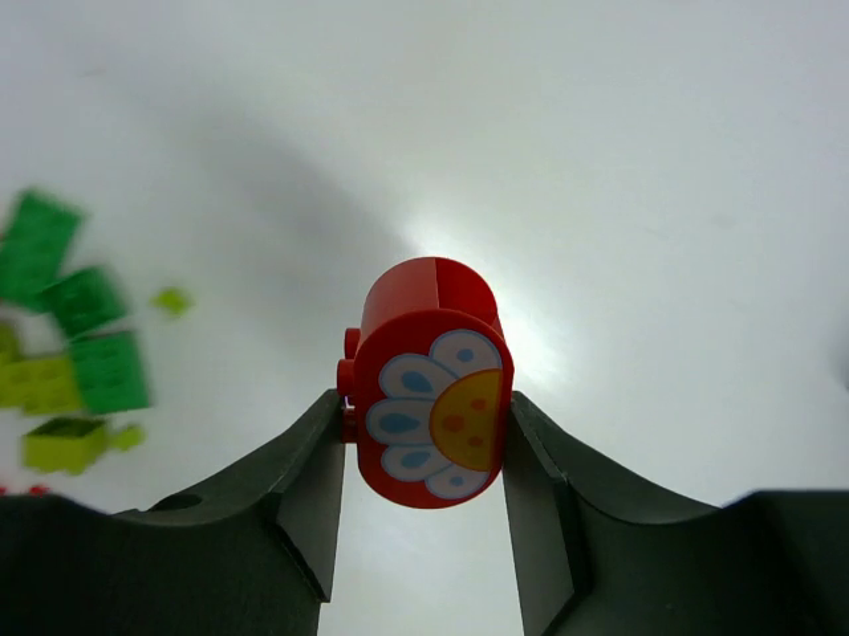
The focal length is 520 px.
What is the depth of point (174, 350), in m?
0.310
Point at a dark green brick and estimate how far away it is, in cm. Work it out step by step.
Location: (84, 301)
Endpoints: (69, 277), (96, 327)
Apparent span = sqrt((96 - 69)^2 + (327 - 277)^2) = 57 px
Real span ≈ 3.0 cm
Depth = focal length * real span / apparent span = 520 * 3.0 / 57 = 27.4 cm
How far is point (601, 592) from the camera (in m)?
0.063
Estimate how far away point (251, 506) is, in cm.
6.8
